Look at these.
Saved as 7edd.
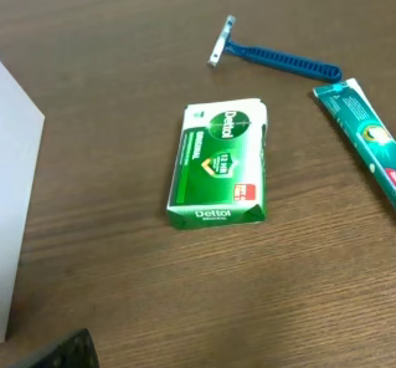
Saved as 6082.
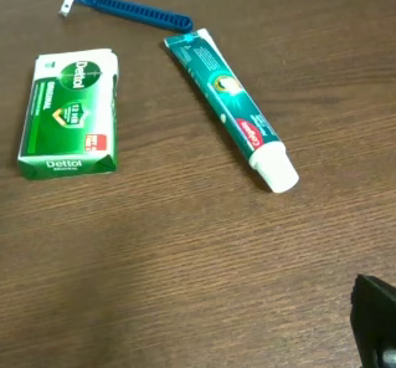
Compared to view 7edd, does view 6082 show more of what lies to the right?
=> yes
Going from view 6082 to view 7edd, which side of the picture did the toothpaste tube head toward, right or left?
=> right
